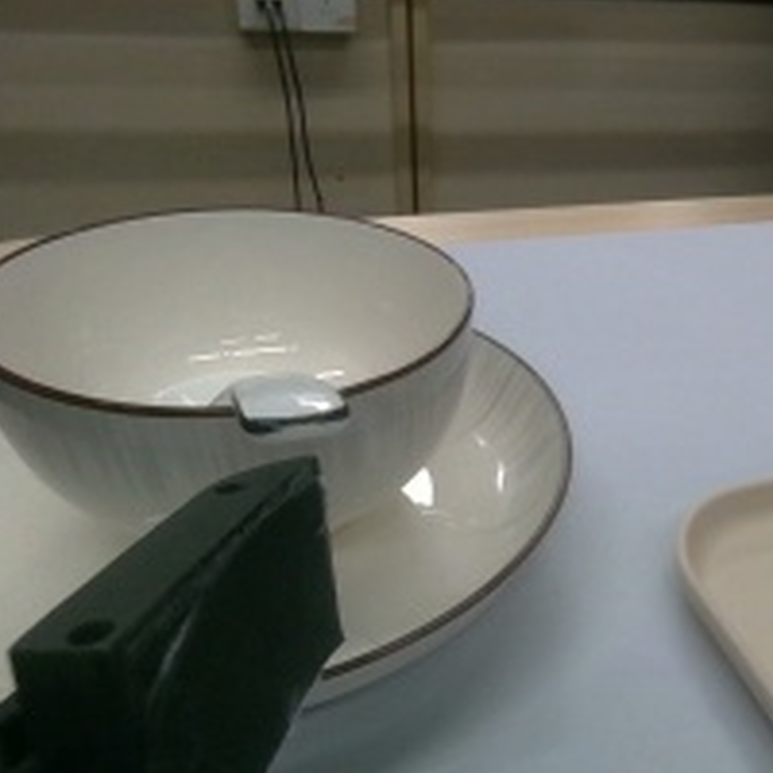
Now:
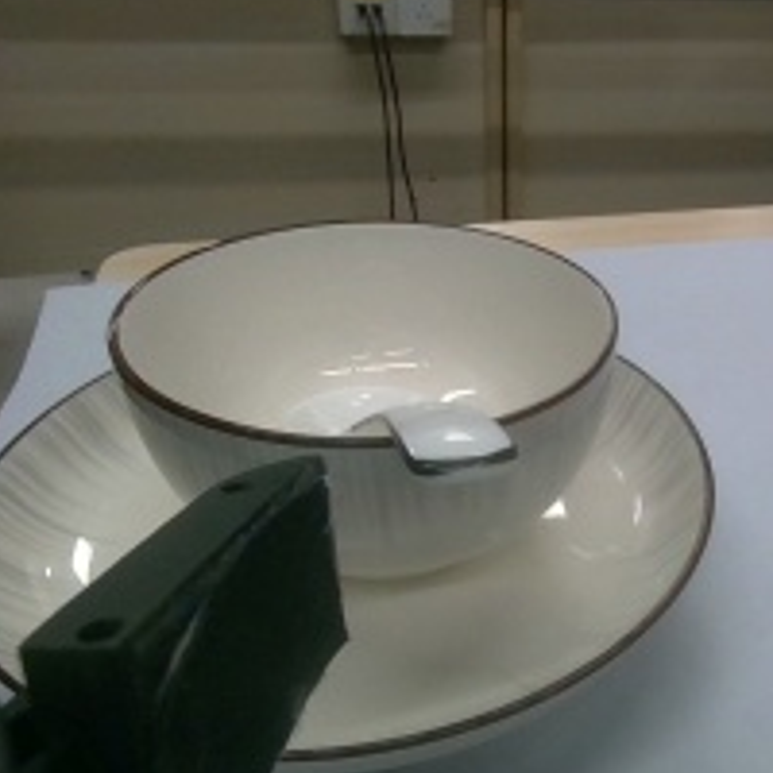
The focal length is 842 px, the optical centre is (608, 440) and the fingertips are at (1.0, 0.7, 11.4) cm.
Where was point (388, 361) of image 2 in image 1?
[258, 345]
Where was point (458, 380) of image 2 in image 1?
[328, 362]
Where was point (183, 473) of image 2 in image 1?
[37, 451]
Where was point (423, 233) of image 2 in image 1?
[289, 221]
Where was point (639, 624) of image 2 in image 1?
[484, 580]
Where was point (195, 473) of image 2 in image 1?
[47, 450]
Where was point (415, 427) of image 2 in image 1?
[256, 394]
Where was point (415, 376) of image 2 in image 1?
[286, 360]
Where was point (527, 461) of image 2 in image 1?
[376, 430]
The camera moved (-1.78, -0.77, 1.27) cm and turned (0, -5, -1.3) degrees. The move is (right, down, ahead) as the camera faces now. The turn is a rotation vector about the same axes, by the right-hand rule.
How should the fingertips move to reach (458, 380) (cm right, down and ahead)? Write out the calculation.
Same point in image 1: (328, 362)
Lens distortion: small
Corrected for the turn = (328, 362) rotated by (0, 5, 1.3) degrees = (409, 359)
Shift in x = 409 − 458 = -49 px
Pixels from centre = 409 − 608 = -199 px
Depth = (focal length × move right − pixels from centre × move ahead) ÷ shift = (842 × (-1.78) − (-199) × 1.27) ÷ (-49) = (-1498.76 − (-252.73)) ÷ (-49) = -1246.03 ÷ (-49) = 25.4 cm
Right of the camera = (x − centre x) × depth ÷ focal length = (458 − 608) × 25.4 ÷ 842 = -4.5 cm
Down from the camera = (y − centre y) × depth ÷ focal length = (380 − 440) × 25.4 ÷ 842 = -1.8 cm
Offset = (right, down, depth) − fingertips = (-4.5, -1.8, 25.4) − (1.0, 0.7, 11.4) = (-5.5, -2.5, 14.0) cm
Between the fingers? no
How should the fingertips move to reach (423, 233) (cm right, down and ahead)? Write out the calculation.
Same point in image 1: (289, 221)
Lens distortion: small
Corrected for the turn = (289, 221) rotated by (0, 5, 1.3) degrees = (375, 221)
Shift in x = 375 − 423 = -48 px
Pixels from centre = 375 − 608 = -233 px
Depth = (focal length × move right − pixels from centre × move ahead) ÷ shift = (842 × (-1.78) − (-233) × 1.27) ÷ (-48) = (-1498.76 − (-295.91)) ÷ (-48) = -1202.85 ÷ (-48) = 25.1 cm
Right of the camera = (x − centre x) × depth ÷ focal length = (423 − 608) × 25.1 ÷ 842 = -5.5 cm
Down from the camera = (y − centre y) × depth ÷ focal length = (233 − 440) × 25.1 ÷ 842 = -6.2 cm
Offset = (right, down, depth) − fingertips = (-5.5, -6.2, 25.1) − (1.0, 0.7, 11.4) = (-6.5, -6.9, 13.7) cm
Between the fingers? no
